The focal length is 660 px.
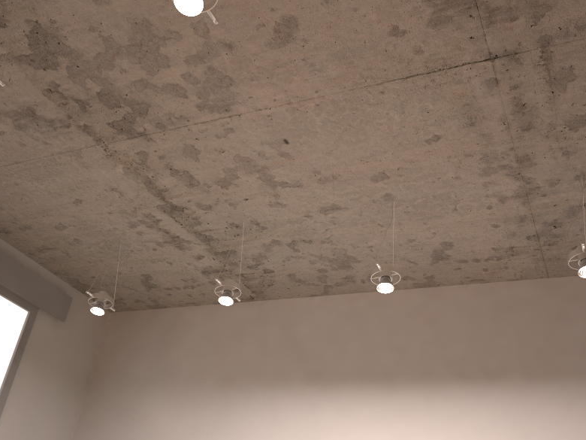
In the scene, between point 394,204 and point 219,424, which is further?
point 219,424

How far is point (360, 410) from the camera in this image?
3.52m

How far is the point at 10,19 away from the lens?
2.58 metres

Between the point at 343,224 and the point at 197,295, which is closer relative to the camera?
the point at 343,224

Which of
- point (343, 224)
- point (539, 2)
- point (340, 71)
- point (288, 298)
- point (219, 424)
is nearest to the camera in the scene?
point (539, 2)

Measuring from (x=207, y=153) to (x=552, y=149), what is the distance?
4.82ft

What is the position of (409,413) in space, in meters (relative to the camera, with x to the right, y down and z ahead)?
(0.62, 1.01, 3.39)

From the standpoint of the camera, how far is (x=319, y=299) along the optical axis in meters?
4.06

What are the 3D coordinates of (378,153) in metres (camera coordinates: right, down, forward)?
(0.36, -0.28, 2.86)

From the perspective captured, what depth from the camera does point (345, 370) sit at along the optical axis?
3702 millimetres

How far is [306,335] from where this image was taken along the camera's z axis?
395 cm

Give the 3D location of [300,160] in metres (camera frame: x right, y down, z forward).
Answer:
(0.04, -0.26, 2.99)

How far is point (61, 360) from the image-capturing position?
435cm

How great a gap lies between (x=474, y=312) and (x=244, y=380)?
4.70 ft

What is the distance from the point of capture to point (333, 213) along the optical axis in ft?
10.8

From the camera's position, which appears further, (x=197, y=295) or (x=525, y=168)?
(x=197, y=295)

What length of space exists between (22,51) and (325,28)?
3.95 ft

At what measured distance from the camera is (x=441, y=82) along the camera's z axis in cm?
248

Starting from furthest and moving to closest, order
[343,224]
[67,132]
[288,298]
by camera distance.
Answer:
[288,298] > [343,224] > [67,132]

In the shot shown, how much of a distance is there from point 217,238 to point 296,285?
62 centimetres

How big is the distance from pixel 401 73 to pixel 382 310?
171cm

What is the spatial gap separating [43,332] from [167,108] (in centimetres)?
213

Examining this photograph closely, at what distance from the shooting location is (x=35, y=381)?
4131 millimetres
